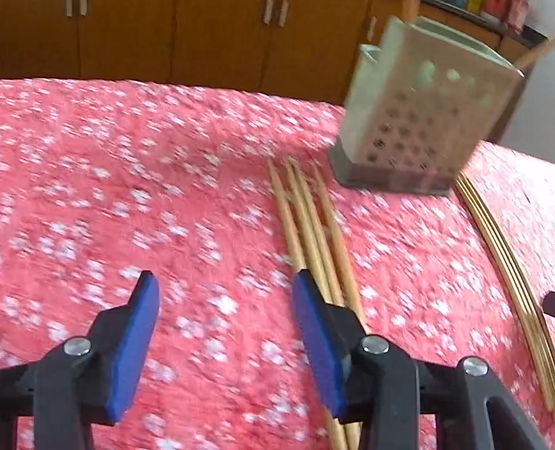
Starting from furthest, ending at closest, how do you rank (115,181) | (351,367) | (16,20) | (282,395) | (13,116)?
(16,20), (13,116), (115,181), (282,395), (351,367)

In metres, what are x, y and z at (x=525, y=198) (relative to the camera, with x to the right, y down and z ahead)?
(0.326, -0.026, 0.372)

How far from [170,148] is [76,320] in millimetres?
163

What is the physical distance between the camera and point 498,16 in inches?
55.39

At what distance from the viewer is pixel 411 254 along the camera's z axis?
0.251m

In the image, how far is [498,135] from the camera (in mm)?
1810

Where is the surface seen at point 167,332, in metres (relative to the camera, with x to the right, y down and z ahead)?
(-0.055, 0.056, 0.168)

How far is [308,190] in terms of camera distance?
269 mm

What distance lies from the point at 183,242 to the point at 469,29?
5.620 feet

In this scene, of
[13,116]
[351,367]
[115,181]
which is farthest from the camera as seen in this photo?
[13,116]

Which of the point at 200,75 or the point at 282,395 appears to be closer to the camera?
the point at 282,395

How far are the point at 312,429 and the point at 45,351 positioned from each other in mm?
136

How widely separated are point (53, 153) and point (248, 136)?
17.1 cm

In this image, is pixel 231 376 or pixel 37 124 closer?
pixel 231 376

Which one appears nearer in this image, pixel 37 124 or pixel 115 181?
pixel 115 181

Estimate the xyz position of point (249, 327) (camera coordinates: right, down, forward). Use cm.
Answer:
(-1.4, 5.5, 18.2)

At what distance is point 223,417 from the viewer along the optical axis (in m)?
0.145

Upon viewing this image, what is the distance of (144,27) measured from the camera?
108.0cm

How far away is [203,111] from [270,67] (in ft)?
3.695

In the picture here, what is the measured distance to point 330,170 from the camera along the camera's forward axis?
0.300 metres

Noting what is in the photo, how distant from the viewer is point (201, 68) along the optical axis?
4.142ft

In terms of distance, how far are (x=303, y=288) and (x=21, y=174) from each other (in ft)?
0.750

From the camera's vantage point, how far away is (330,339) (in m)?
0.086
